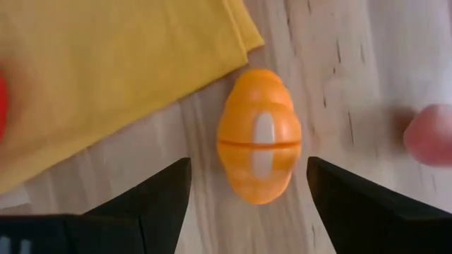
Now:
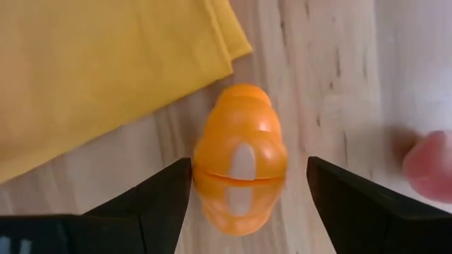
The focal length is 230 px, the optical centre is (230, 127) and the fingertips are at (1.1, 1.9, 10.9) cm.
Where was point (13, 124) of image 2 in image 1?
[60, 114]
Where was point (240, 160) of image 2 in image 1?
[261, 127]
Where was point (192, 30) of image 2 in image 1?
[212, 25]
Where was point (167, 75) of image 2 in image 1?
[192, 66]
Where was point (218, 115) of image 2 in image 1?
[238, 92]
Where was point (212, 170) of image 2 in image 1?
[235, 139]
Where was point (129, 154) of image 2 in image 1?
[157, 142]
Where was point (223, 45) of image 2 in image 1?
[239, 36]
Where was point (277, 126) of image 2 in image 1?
[290, 103]
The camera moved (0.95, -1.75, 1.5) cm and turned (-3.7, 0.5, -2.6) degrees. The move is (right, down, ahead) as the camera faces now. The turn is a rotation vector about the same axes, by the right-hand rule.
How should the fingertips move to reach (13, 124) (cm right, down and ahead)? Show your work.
Match in image 1: (60, 114)
Lens distortion: small
Corrected for the turn = (60, 114) rotated by (3.7, -0.5, 2.6) degrees = (57, 91)
Disparity in x = 57 - 13 = 44 px
Pixels from centre = 57 - 230 = -173 px
Depth = (focal length * move right - pixels from centre * move ahead) / disparity = (230 * 0.95 - (-173) * 1.5) / 44 = (218.5 - (-259.5)) / 44 = 478 / 44 = 10.9 cm
Right of the camera ≈ -10.5 cm
Down from the camera ≈ -0.1 cm
Offset = (right, down, depth) - fingertips = (-10.5, -0.1, 10.9) - (1.1, 1.9, 10.9) = (-11.6, -2.0, 0.0) cm
If I closed now, would that point be between the fingertips? no
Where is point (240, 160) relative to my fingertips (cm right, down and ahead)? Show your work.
Match in image 1: (261, 127)
Lens distortion: small
Corrected for the turn = (261, 127) rotated by (3.7, -0.5, 2.6) degrees = (259, 114)
Disparity in y = 114 - 160 = -46 px
Pixels from centre = 114 - 127 = -13 px
Depth = (focal length * move down - pixels from centre * move ahead) / disparity = (230 * (-1.75) - (-13) * 1.5) / (-46) = (-402.5 - (-19.5)) / (-46) = -383 / (-46) = 8.3 cm
Right of the camera = (x - centre x) * depth / focal length = (240 - 230) * 8.3 / 230 = 0.4 cm
Down from the camera = (y - centre y) * depth / focal length = (160 - 127) * 8.3 / 230 = 1.2 cm
Offset = (right, down, depth) - fingertips = (0.4, 1.2, 8.3) - (1.1, 1.9, 10.9) = (-0.7, -0.7, -2.6) cm
If I closed now, would that point be between the fingertips? maybe
